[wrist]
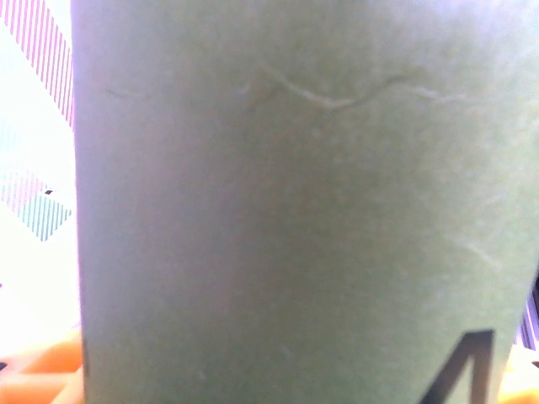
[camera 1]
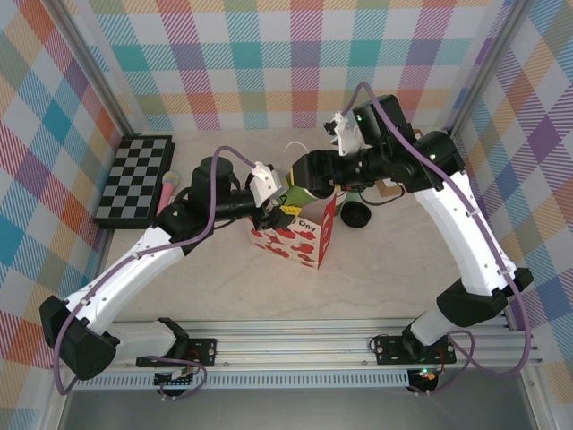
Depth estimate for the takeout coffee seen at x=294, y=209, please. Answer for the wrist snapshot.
0.044 m

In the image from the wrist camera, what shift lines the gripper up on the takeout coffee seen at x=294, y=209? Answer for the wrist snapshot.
0.003 m to the right and 0.052 m up

